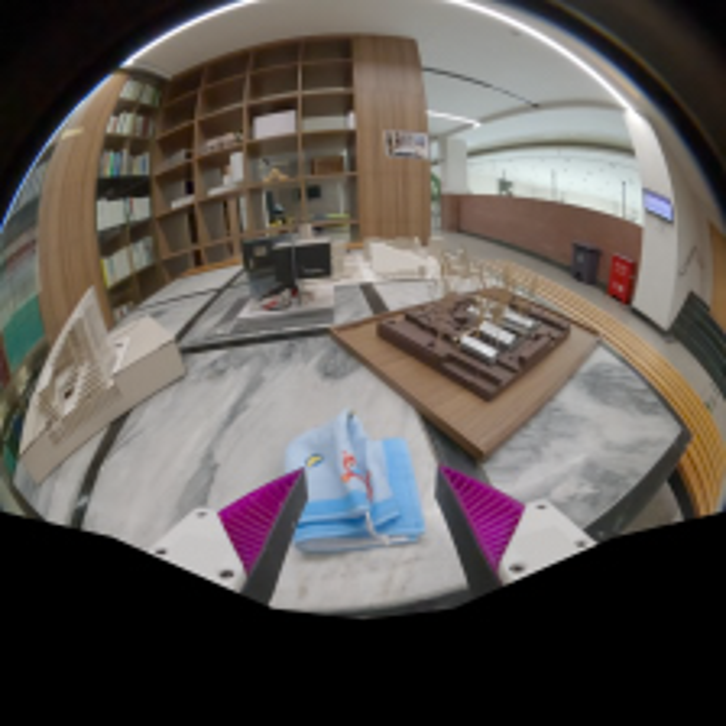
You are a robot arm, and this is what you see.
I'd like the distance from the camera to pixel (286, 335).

approx. 66.3 cm

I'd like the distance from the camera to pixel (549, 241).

approx. 375.2 cm

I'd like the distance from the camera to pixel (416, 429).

approx. 38.3 cm

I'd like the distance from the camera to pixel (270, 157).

approx. 253.0 cm

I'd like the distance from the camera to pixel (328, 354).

approx. 57.1 cm

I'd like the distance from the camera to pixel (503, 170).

approx. 510.2 cm

